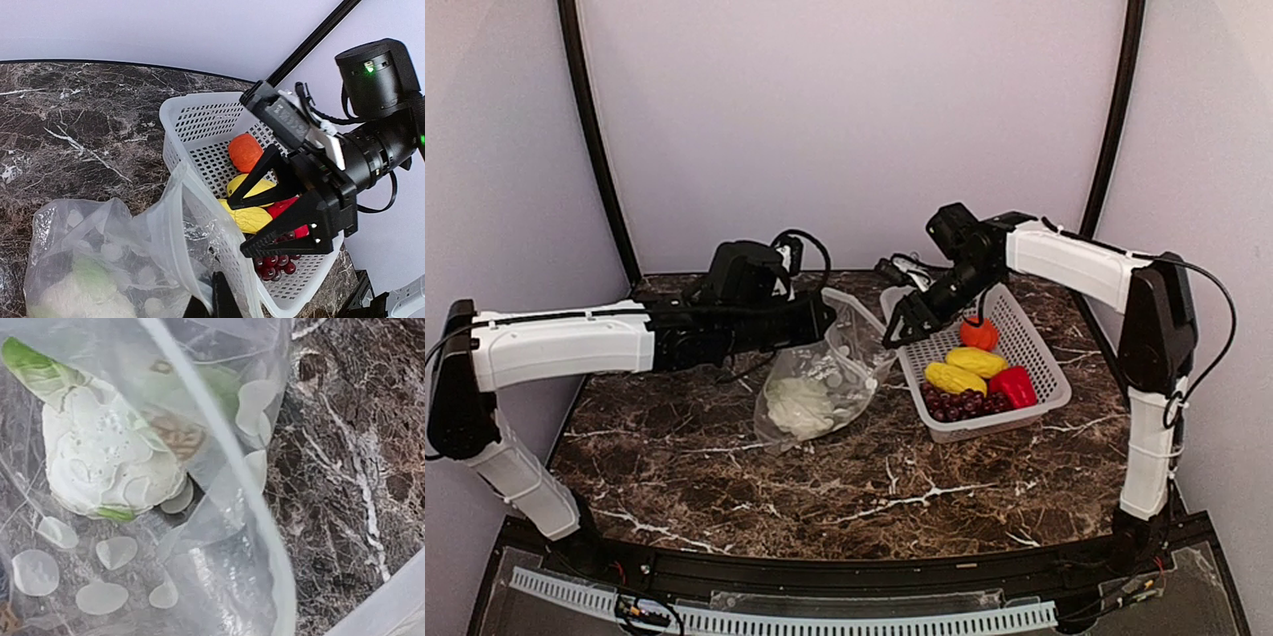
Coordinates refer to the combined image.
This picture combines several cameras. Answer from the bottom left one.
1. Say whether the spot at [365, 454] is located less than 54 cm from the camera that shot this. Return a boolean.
true
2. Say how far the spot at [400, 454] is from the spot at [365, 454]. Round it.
2 cm
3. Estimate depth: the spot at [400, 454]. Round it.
21 cm
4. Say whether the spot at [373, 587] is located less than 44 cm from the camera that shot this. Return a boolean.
true
